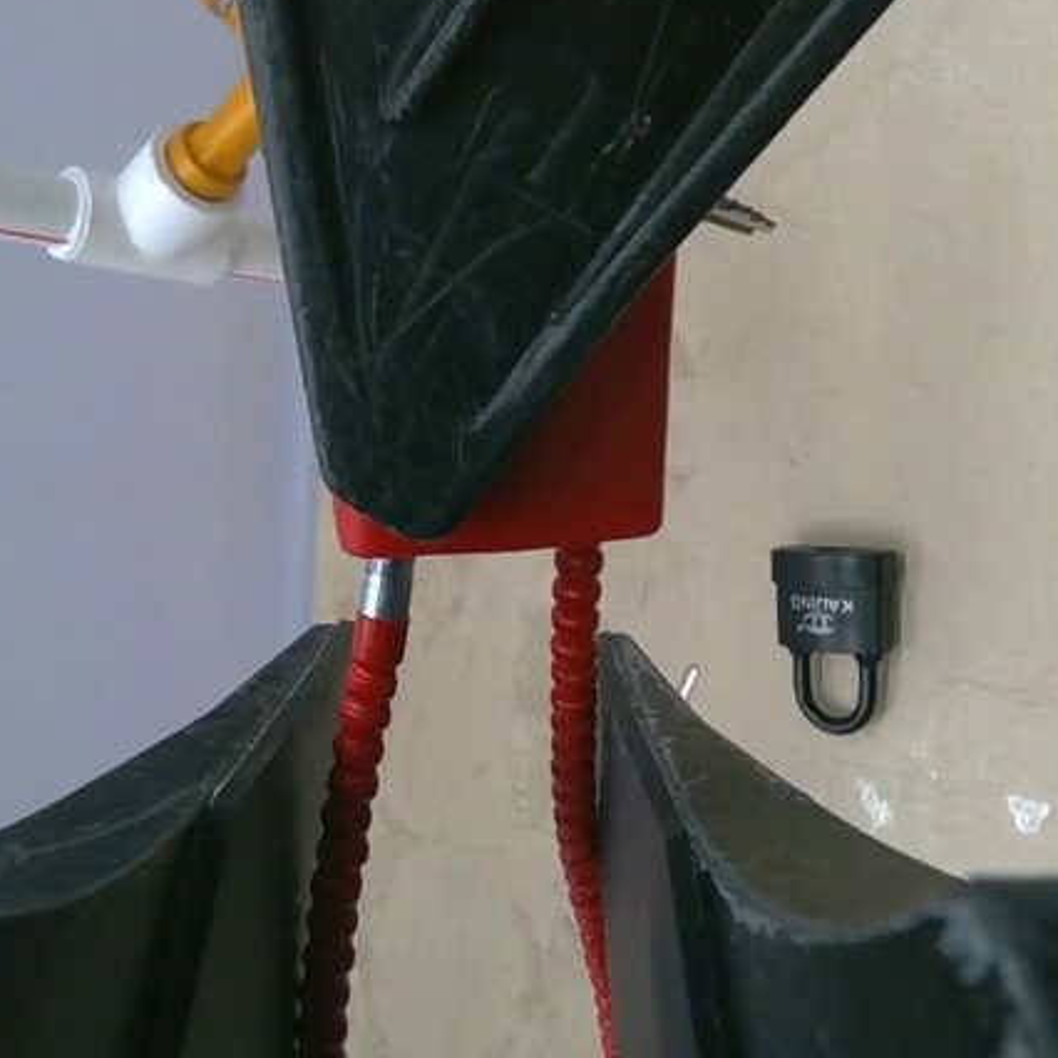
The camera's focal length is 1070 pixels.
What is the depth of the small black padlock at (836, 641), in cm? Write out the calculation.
Real size ≈ 9.0 cm
Edges: (836, 547), (836, 733)
Size in the image = 733 − 547 = 186 px
Distance from the camera = focal length × real size / size in the image = 1070 × 9.0 / 186 = 51.8 cm
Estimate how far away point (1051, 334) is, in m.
0.456
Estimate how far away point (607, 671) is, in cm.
12.1
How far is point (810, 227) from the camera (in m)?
0.537
